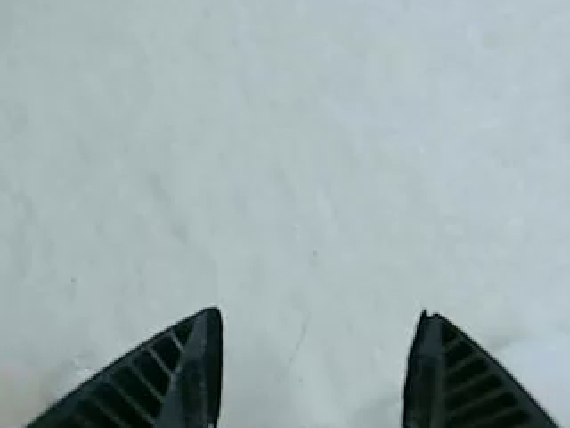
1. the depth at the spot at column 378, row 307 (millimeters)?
203 millimeters
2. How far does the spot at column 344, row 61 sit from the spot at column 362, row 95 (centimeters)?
1.3 centimeters
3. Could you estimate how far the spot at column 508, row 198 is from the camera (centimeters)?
21.4 centimeters
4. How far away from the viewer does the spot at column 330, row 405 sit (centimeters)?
19.3 centimeters
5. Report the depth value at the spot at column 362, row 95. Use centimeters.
23.5 centimeters
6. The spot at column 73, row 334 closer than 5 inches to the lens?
no
